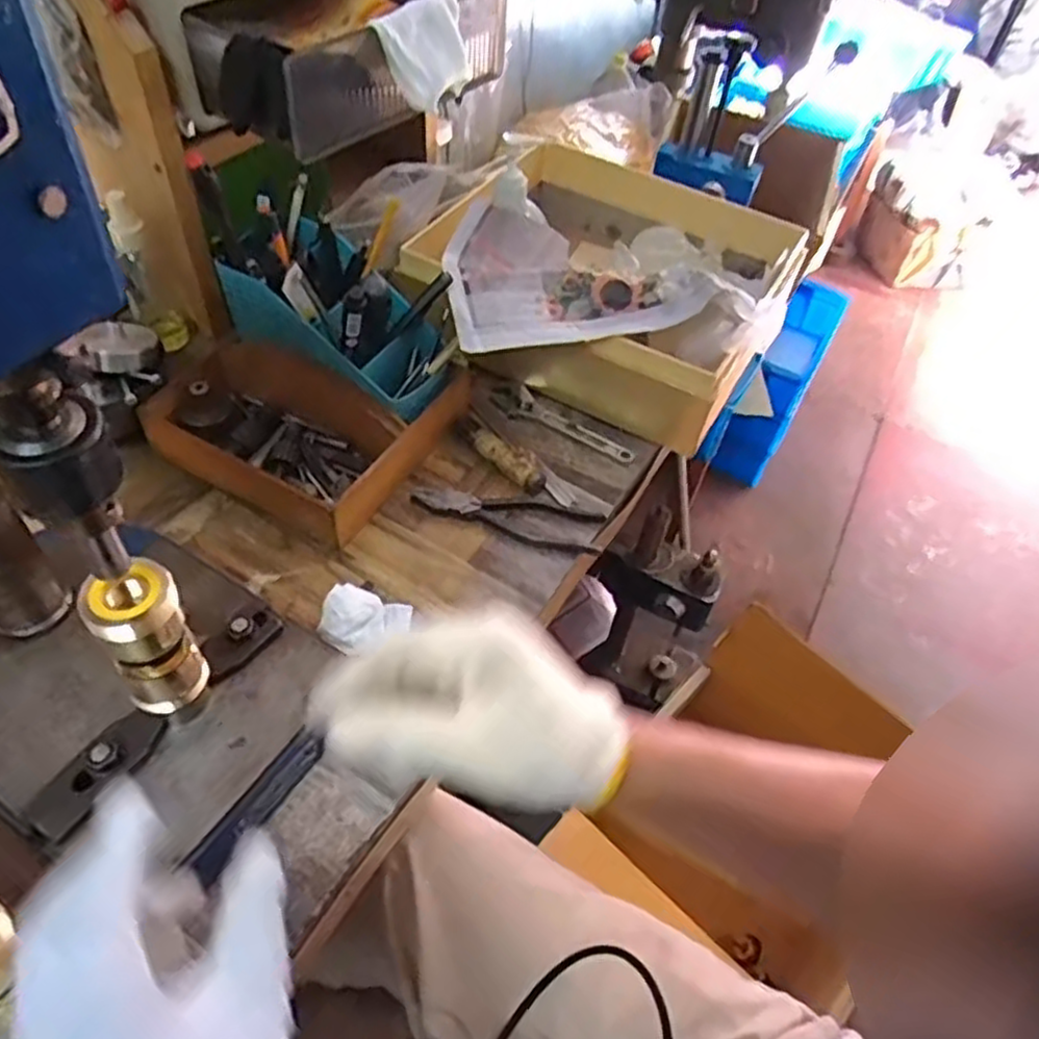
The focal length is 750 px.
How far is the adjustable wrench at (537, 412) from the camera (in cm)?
68.6
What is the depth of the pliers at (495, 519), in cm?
61.6
